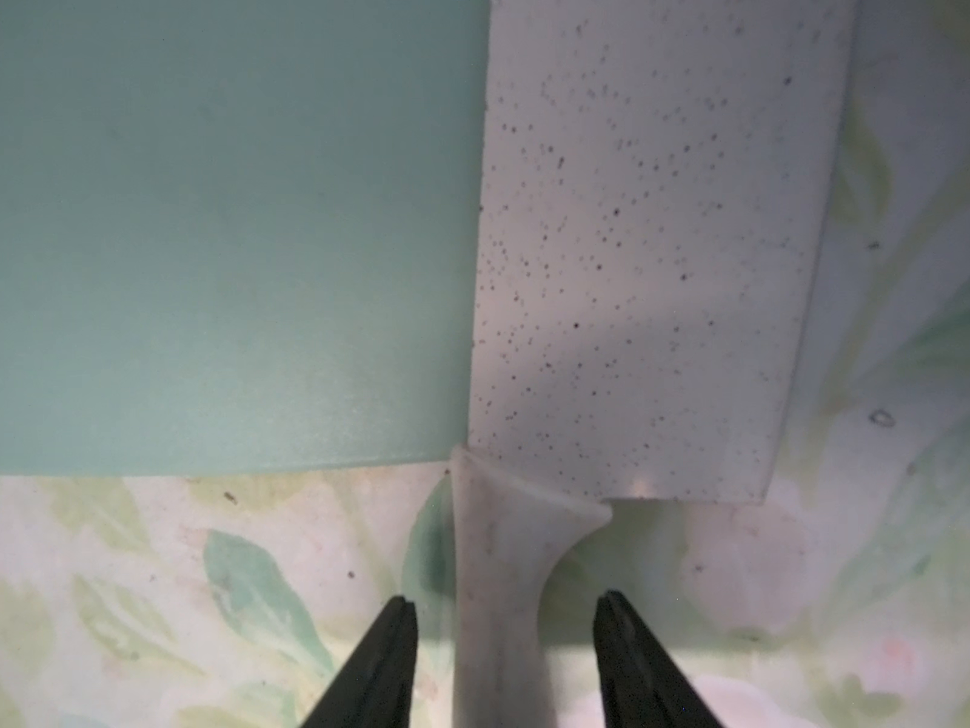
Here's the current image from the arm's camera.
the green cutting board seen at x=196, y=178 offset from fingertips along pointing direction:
3 cm
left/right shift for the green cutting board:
6 cm to the left
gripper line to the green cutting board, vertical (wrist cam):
8 cm up
